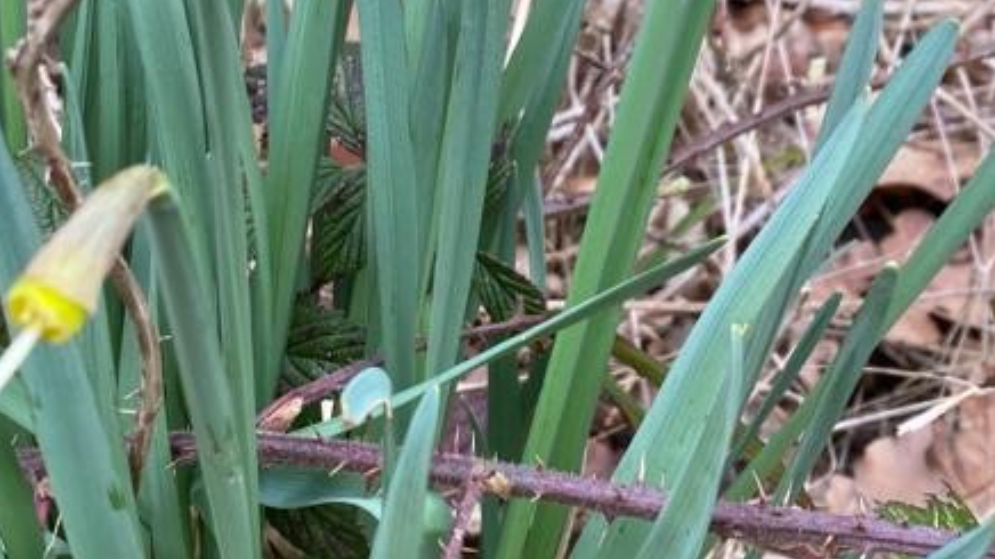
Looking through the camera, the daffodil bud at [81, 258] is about 41 centimetres away.
